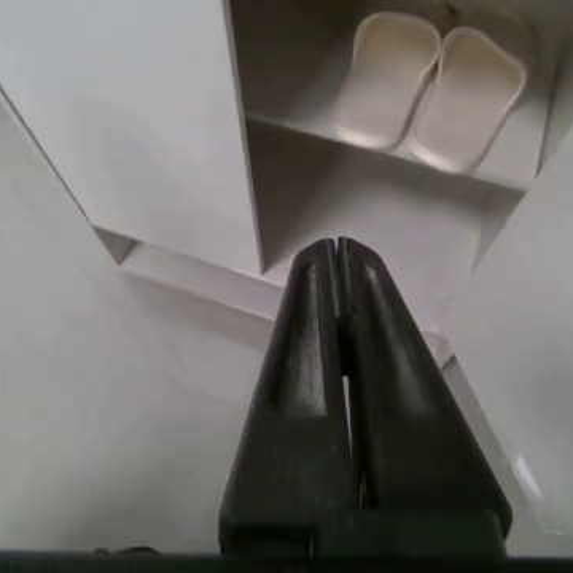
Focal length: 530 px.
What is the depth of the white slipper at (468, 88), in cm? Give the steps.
Real size: about 9.0 cm
Edges: (437, 77), (516, 106)
Apparent size = sqrt((516 - 437)^2 + (106 - 77)^2) = 84 px
Depth = focal length * real size / apparent size = 530 * 9.0 / 84 = 56.8 cm
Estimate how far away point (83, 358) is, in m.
0.879
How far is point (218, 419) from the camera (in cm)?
83.6
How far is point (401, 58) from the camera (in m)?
0.579
